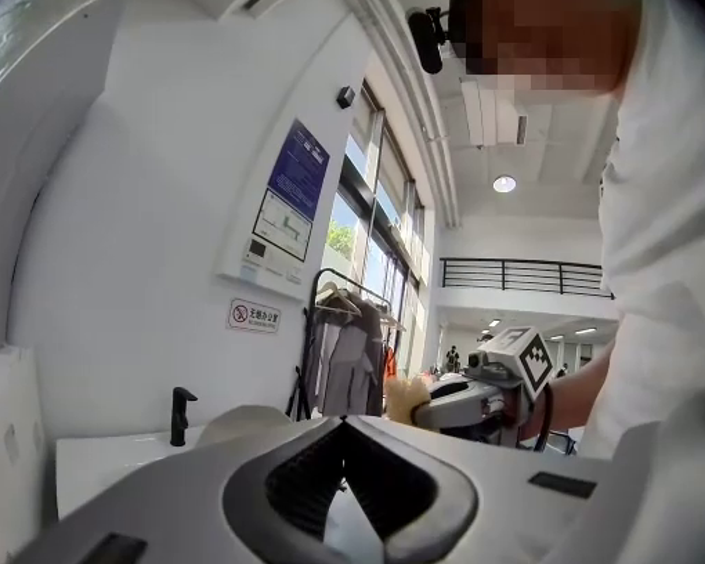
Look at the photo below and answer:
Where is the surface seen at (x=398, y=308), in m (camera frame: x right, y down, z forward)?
(0.757, 0.431, 3.330)

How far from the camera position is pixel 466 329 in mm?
4793

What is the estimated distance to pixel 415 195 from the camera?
4462mm

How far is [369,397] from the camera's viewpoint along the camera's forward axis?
1019 mm

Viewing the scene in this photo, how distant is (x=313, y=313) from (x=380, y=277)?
1.821 meters

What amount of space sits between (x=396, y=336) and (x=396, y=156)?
3341 millimetres

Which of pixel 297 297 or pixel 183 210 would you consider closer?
pixel 183 210

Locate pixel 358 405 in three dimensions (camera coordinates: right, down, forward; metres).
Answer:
(0.039, 0.669, 1.006)

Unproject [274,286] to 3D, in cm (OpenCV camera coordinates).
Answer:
(-32.1, 1.6, 82.4)

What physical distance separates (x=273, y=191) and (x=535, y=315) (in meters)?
5.516

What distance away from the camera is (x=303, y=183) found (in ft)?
3.203

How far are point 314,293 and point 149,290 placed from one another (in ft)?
2.320

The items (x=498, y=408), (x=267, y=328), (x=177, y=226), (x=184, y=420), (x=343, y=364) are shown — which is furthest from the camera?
(x=343, y=364)

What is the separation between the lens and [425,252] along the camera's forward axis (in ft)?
15.007

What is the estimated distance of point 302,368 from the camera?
944mm

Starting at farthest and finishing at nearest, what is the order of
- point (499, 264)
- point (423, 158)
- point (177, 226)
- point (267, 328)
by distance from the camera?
1. point (499, 264)
2. point (423, 158)
3. point (267, 328)
4. point (177, 226)

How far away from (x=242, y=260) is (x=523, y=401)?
32.22 inches

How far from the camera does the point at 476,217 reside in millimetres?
5239

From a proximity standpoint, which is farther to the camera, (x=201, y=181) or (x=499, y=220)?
(x=499, y=220)

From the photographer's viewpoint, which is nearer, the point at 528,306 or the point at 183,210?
the point at 183,210

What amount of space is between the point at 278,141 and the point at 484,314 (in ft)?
17.582

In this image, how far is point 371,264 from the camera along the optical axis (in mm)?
2464

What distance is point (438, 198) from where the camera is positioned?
486.5cm
